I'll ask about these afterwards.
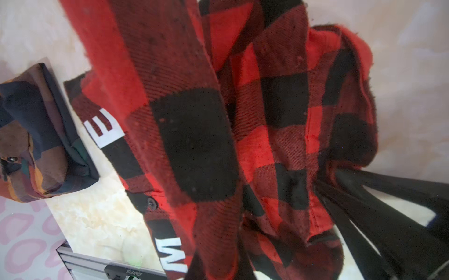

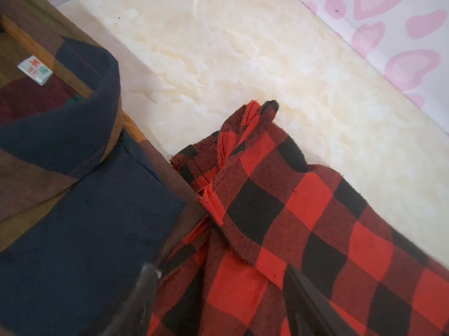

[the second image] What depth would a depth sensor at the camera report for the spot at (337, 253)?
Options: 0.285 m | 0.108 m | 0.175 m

0.175 m

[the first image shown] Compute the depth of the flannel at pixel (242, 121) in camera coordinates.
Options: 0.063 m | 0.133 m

0.133 m

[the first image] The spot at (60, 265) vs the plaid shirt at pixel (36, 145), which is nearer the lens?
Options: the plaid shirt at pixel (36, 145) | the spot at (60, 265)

the plaid shirt at pixel (36, 145)

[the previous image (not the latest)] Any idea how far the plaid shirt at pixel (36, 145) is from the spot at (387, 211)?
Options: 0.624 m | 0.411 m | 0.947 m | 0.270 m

0.411 m

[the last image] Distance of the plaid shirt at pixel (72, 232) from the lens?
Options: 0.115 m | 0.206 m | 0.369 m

0.115 m

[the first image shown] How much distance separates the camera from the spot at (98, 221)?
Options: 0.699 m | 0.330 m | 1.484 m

0.330 m

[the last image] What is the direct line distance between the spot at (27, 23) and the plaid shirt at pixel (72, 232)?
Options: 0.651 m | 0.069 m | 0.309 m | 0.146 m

0.146 m

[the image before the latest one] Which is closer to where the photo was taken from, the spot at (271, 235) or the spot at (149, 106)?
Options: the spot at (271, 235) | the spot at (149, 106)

the spot at (149, 106)

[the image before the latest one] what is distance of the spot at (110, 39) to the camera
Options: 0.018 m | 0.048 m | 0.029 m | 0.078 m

0.048 m

